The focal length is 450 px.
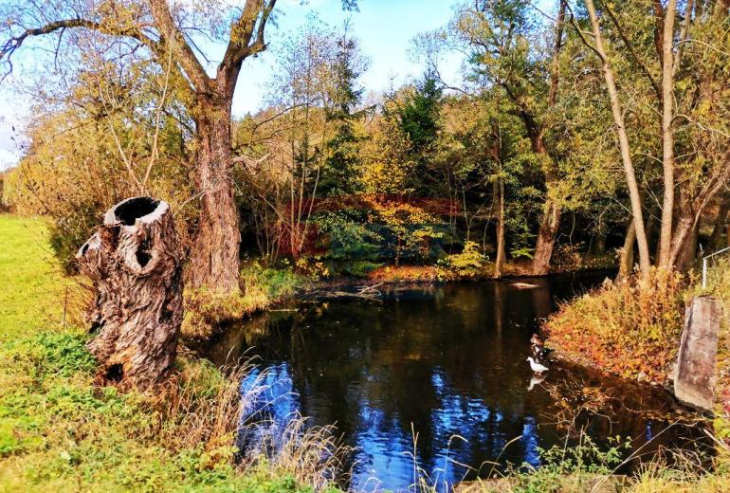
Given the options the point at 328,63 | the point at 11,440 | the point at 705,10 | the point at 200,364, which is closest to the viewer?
the point at 11,440

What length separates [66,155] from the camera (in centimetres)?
878

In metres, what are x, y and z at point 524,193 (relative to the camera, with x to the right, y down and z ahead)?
(7.35, -2.42, 20.88)

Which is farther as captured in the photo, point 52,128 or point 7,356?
point 52,128

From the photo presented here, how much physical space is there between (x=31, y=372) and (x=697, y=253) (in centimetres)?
2576

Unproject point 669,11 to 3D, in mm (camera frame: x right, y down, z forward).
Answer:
(6439, -4957, 9586)

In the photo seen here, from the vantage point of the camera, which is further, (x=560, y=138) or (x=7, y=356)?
(x=560, y=138)

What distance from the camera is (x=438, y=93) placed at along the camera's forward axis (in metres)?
21.4

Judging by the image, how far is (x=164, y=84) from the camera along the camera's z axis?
10.4m

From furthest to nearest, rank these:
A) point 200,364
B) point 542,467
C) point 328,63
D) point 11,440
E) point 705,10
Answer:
point 328,63, point 705,10, point 200,364, point 542,467, point 11,440

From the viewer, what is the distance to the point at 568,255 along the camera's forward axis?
2320 centimetres

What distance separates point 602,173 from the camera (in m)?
12.5

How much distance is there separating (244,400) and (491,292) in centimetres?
1340

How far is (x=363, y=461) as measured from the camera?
6164 millimetres

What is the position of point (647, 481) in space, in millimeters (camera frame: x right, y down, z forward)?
(2887, 2394, 4629)

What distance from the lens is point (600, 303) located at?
10.7m

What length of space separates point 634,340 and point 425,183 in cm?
1381

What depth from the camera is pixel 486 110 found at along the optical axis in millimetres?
19141

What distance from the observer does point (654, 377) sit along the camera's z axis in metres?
8.66

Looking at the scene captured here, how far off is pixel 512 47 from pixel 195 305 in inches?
579

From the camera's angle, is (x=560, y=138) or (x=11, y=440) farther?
(x=560, y=138)

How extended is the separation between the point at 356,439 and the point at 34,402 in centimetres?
407

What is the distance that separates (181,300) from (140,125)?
19.0 ft
